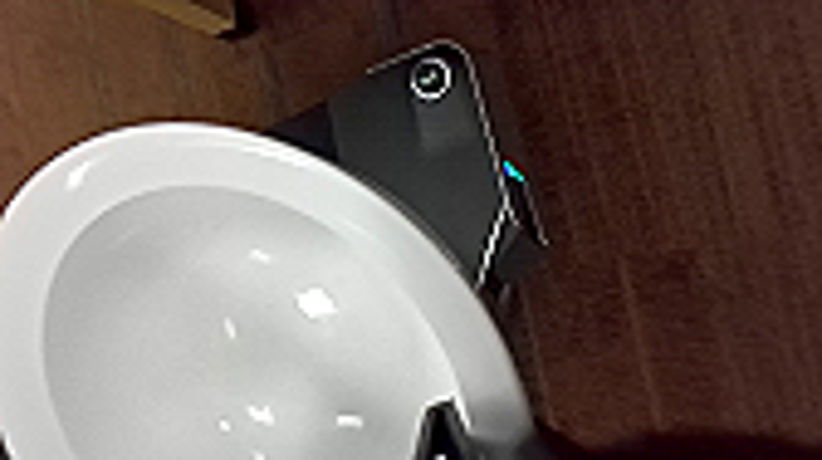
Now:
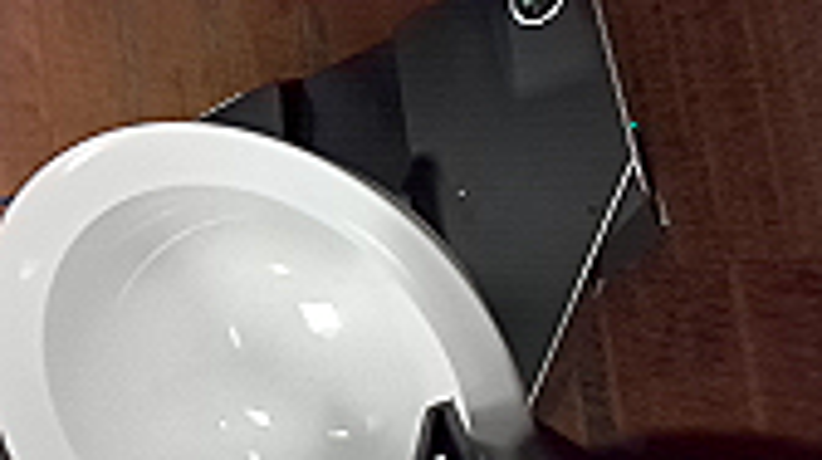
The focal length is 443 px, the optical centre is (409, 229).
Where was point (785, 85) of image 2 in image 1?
[648, 115]
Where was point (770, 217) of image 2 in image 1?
[646, 222]
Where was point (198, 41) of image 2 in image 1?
[166, 85]
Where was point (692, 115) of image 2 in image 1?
[582, 141]
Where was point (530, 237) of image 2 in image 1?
hidden
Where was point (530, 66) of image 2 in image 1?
[431, 130]
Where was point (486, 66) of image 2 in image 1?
[400, 129]
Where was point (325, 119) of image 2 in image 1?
hidden
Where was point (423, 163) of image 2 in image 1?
hidden
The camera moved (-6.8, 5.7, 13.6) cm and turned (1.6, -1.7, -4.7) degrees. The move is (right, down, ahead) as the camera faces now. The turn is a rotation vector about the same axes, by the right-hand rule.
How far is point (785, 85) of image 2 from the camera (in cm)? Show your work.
Same point in image 1: (648, 115)
Lens distortion: small
Without the rotation = (648, 115) rotated by (-1.6, 1.7, 4.7) degrees = (672, 147)
Shift in x = 672 - 785 = -113 px
Pixels from centre = 672 - 409 = 263 px
Depth = (focal length × move right - pixels from centre × move ahead) / shift = (443 × (-6.8) - 263 × 13.6) / (-113) = (-3012.4 - 3576.8) / (-113) = -6589.2 / (-113) = 58.3 cm
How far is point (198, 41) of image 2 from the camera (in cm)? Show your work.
Same point in image 1: (166, 85)
Lens distortion: small
Without the rotation = (166, 85) rotated by (-1.6, 1.7, 4.7) degrees = (197, 82)
Shift in y = 82 - 41 = 41 px
Pixels from centre = 82 - 229 = -147 px
Depth = (focal length × move down - pixels from centre × move ahead) / shift = (443 × 5.7 - (-147) × 13.6) / 41 = (2525.1 - (-1999.2)) / 41 = 4524.3 / 41 = 110.3 cm
